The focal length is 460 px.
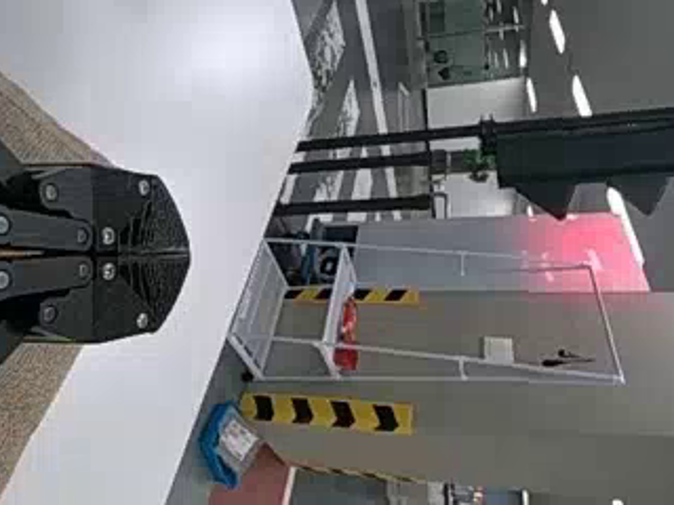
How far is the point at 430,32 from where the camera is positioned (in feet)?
25.59

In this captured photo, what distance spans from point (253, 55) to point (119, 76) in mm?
230

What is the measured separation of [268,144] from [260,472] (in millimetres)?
2229

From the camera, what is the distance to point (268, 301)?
2.29m

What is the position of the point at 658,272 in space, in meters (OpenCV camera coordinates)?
(3.045, 0.190, 4.266)

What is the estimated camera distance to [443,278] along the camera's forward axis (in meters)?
2.36

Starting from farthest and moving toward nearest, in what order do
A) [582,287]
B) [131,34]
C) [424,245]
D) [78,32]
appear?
[424,245] > [582,287] > [131,34] > [78,32]

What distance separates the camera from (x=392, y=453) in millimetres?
2190

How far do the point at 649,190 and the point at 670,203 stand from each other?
2931mm

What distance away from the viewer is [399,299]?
2.33 m

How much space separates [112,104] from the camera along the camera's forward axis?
0.31 m

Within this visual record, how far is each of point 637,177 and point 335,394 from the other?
154.3cm

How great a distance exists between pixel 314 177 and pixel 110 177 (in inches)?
119.86

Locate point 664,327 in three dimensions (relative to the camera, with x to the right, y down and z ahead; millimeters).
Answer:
(1393, 318, 1913)

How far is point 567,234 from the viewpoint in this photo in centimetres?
241.3

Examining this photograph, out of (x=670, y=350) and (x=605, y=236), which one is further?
(x=605, y=236)

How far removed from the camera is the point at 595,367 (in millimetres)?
1877

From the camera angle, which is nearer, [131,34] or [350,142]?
[131,34]

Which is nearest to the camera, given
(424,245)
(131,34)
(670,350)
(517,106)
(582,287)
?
(131,34)

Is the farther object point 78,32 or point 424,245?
point 424,245

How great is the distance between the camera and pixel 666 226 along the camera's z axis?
4.20m

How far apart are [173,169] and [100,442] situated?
207mm

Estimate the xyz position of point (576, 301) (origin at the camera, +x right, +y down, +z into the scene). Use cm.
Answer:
(111.0, 23.0, 210.2)
